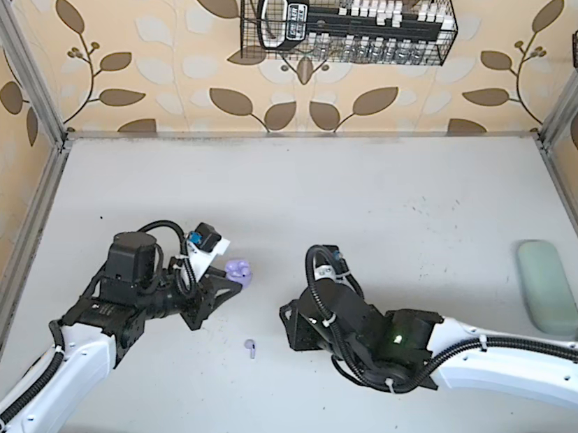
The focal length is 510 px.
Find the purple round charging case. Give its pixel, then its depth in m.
(238, 269), 0.820 m
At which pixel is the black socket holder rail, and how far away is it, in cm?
(382, 31), 84.0 cm
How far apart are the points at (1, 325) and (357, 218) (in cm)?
72.6
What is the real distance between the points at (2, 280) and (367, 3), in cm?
87.8
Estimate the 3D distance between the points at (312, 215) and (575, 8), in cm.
65.6
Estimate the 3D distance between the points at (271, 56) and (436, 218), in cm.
49.8
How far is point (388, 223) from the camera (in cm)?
106.4
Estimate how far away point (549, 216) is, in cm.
109.8
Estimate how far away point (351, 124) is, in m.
1.239
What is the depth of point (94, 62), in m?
1.111
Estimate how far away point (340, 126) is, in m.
1.251
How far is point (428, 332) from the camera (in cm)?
57.1
